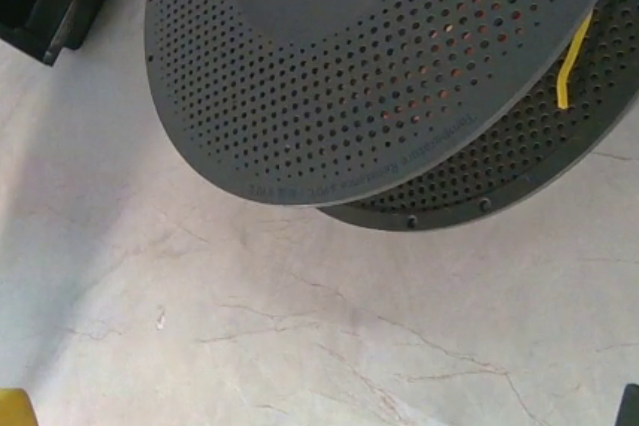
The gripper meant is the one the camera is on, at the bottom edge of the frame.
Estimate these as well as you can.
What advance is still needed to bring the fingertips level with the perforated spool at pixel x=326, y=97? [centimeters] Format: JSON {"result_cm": 11.3}
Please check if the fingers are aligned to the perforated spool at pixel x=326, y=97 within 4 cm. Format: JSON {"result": true}
